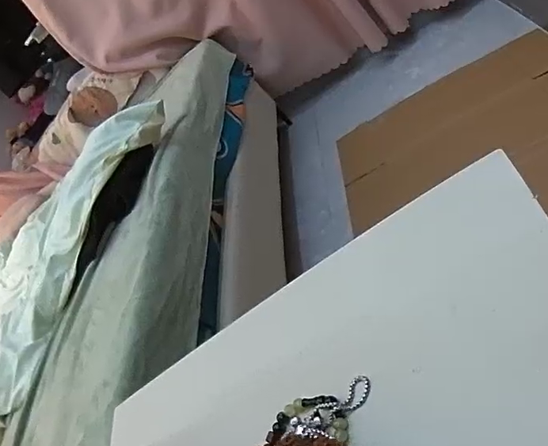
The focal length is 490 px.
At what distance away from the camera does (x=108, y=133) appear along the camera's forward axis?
0.933 meters

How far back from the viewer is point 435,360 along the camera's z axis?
23.8 centimetres

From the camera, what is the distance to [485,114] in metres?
1.056

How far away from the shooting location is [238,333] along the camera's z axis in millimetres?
386

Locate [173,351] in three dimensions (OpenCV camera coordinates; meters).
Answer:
(-0.134, 0.159, 0.616)

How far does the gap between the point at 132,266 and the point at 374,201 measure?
61.9cm

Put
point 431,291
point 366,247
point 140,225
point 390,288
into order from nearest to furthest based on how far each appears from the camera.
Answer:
point 431,291 < point 390,288 < point 366,247 < point 140,225

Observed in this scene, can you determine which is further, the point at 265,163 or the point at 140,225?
the point at 265,163

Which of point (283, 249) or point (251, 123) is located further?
point (251, 123)

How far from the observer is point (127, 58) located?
152.7 cm

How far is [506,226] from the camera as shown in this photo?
257mm

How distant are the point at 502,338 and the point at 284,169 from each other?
130.1 centimetres

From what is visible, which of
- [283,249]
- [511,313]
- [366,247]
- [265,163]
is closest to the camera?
[511,313]

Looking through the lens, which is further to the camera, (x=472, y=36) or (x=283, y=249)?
(x=472, y=36)

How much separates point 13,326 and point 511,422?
3.174ft

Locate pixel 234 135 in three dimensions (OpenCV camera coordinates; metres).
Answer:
(-0.103, -0.220, 1.211)

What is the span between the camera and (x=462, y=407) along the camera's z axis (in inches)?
8.25

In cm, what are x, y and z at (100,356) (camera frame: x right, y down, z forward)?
(-23.3, 15.7, 60.0)

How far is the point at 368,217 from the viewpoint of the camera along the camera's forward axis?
3.639 ft

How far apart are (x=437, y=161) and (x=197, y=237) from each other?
57.2 cm

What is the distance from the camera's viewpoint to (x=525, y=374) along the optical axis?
0.195 metres

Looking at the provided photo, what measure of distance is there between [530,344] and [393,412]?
0.082 meters

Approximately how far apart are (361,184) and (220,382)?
91.2cm
